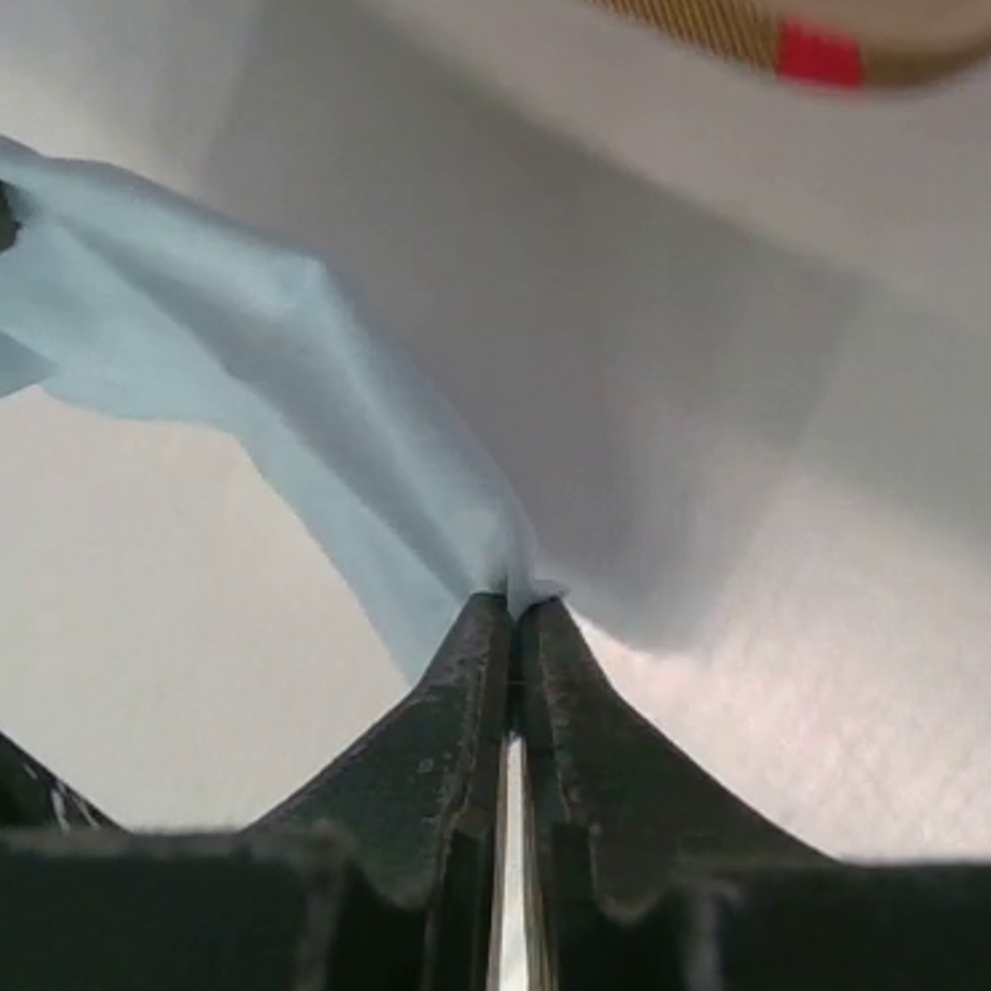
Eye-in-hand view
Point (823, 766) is 0.0 centimeters above the work surface.
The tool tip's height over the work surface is 5.5 centimeters.
